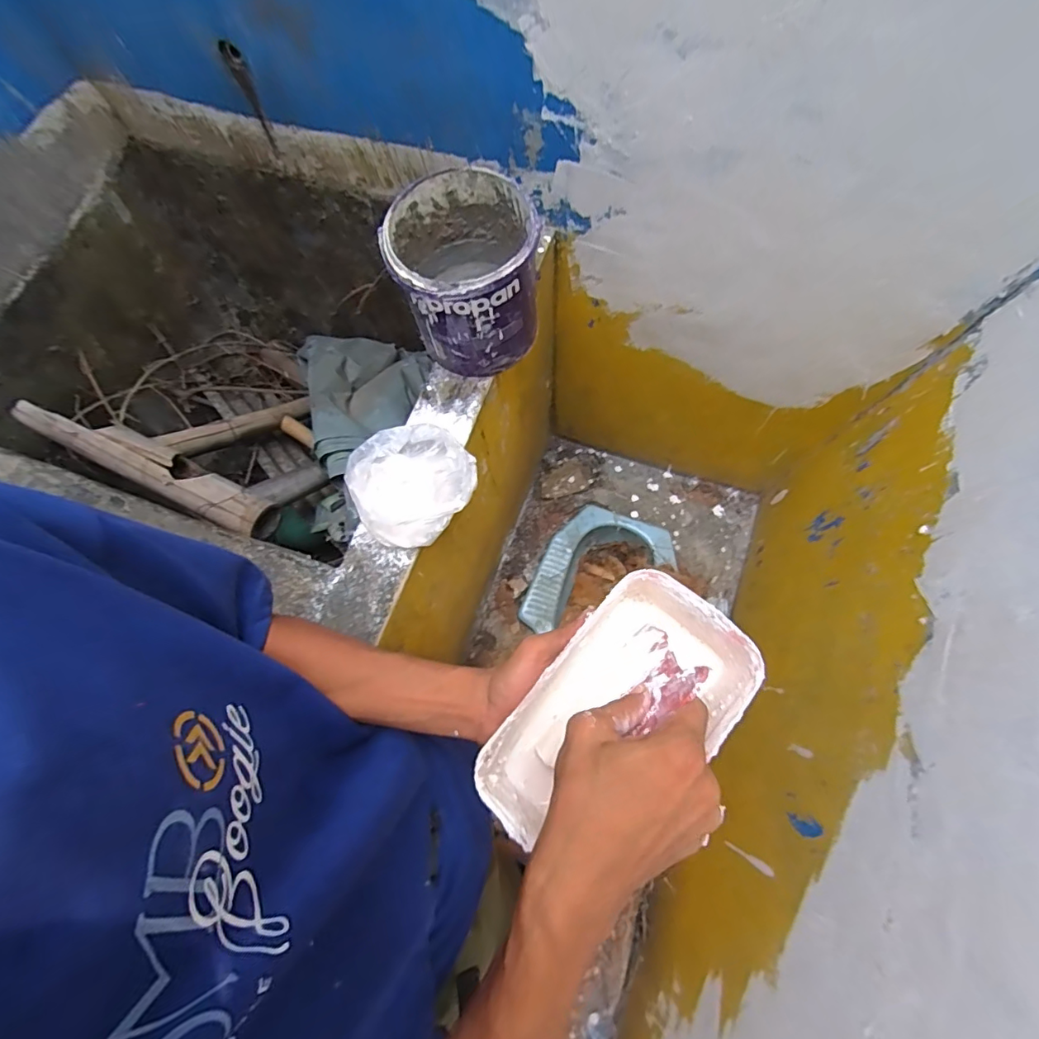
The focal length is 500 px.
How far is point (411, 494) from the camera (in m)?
0.621
